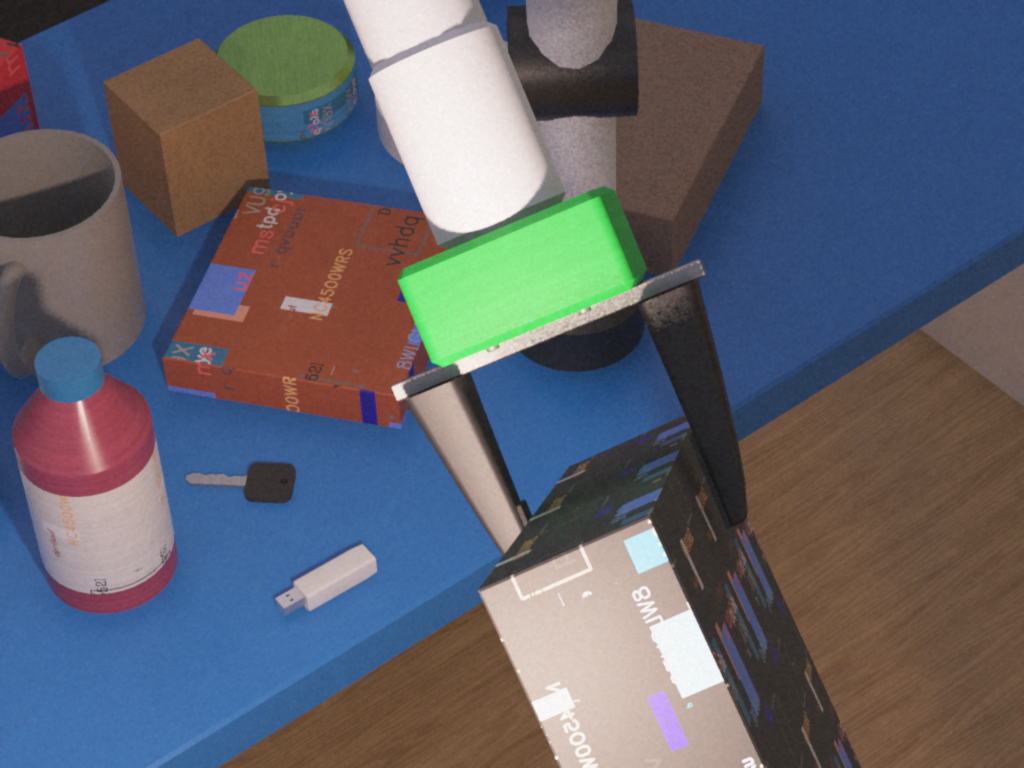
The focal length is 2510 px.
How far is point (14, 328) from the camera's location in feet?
4.171

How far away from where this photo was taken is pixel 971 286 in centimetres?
139.4

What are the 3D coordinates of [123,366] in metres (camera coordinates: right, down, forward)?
(-0.208, -0.009, 1.342)

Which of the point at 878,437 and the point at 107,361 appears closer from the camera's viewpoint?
the point at 107,361

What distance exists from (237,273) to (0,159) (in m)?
0.139

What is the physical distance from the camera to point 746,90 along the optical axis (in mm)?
1435

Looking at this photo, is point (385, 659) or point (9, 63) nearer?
point (385, 659)

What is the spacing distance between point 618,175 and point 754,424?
159mm

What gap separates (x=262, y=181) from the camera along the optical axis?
142.9 cm

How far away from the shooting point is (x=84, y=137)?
1.326 metres

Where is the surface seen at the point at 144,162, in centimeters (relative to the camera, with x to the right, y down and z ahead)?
(-20.5, -12.3, 140.0)

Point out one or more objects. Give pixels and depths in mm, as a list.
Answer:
- plug (328, 580): 1216 mm
- box (187, 135): 1373 mm

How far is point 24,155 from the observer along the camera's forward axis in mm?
1338

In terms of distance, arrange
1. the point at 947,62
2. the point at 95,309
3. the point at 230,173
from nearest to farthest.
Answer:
the point at 95,309 < the point at 230,173 < the point at 947,62

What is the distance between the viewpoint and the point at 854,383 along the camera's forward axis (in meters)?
2.411

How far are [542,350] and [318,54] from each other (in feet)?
0.872

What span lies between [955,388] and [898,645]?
32.4cm

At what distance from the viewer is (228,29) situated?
5.079 ft
